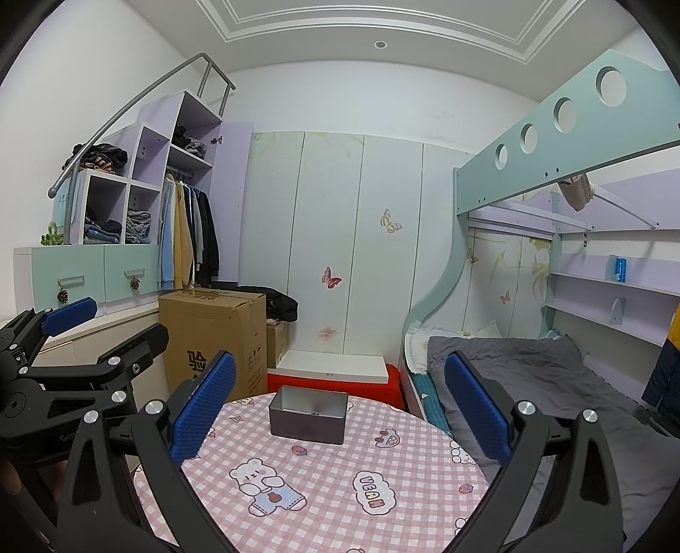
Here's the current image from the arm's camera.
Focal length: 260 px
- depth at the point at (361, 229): 161.1 cm
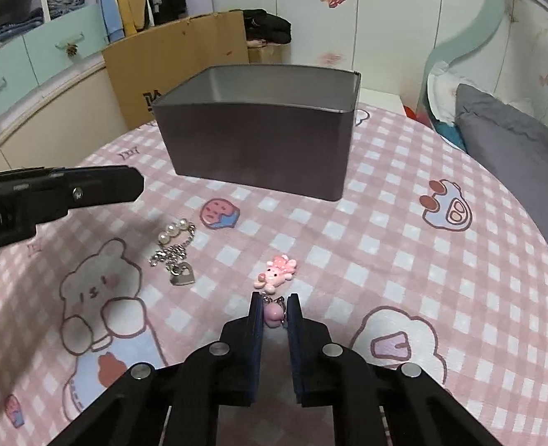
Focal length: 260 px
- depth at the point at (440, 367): 9.6 cm
